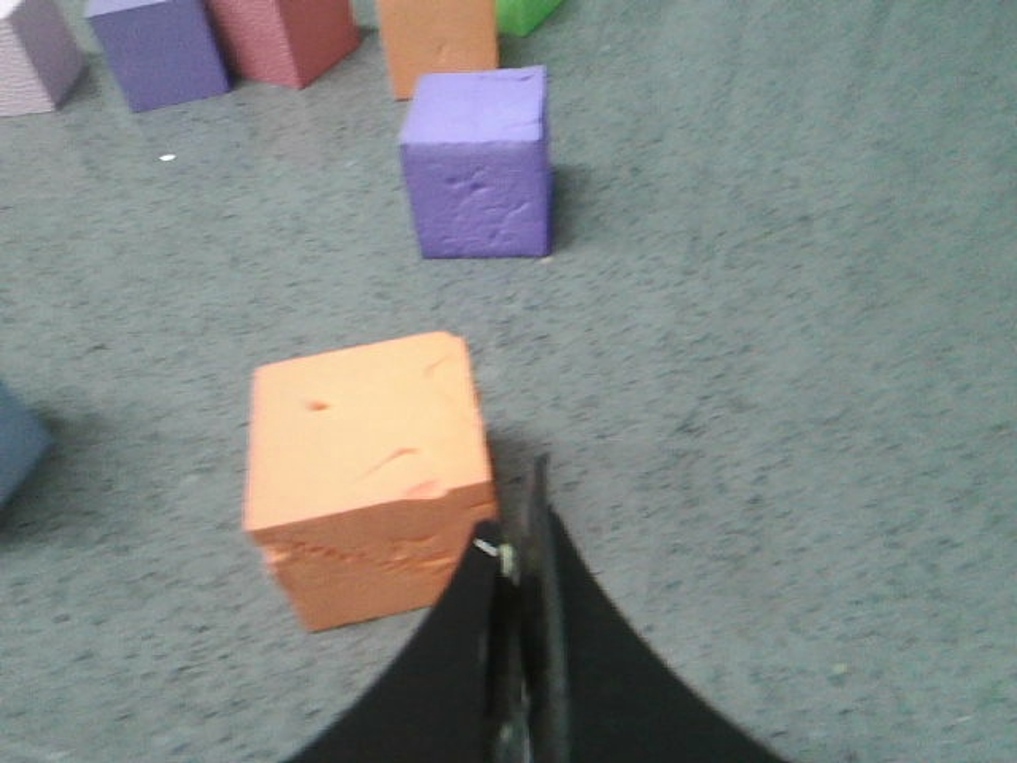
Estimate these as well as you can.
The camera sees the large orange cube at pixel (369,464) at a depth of 0.210 meters.
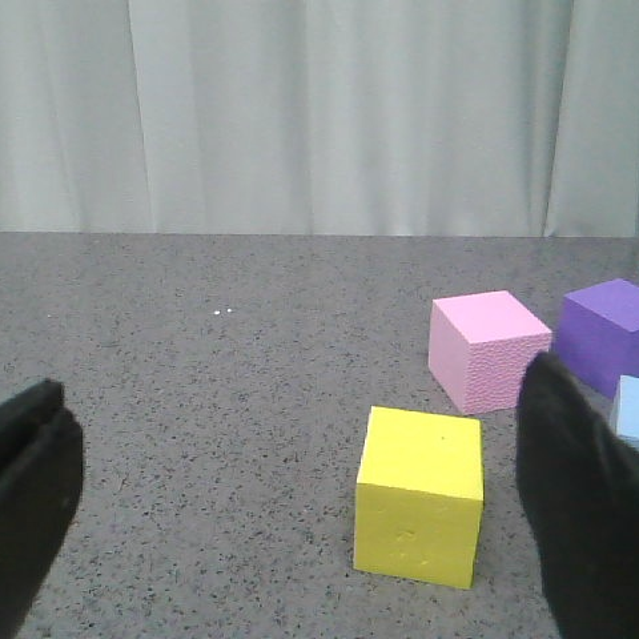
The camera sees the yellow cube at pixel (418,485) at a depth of 0.316 meters.
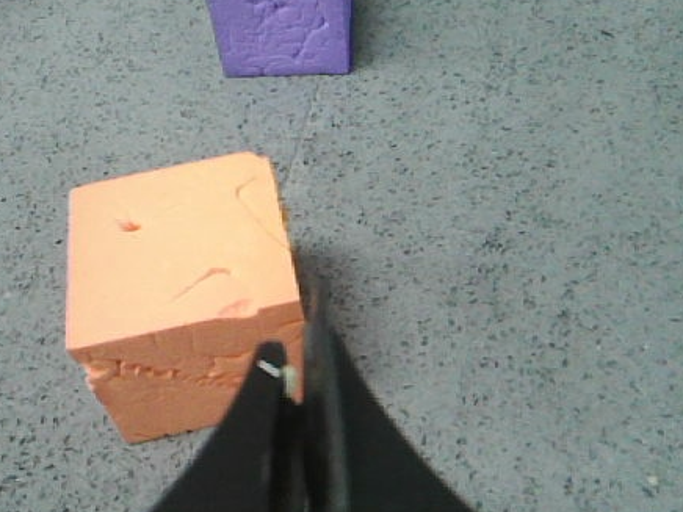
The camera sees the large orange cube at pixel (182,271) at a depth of 0.215 meters.
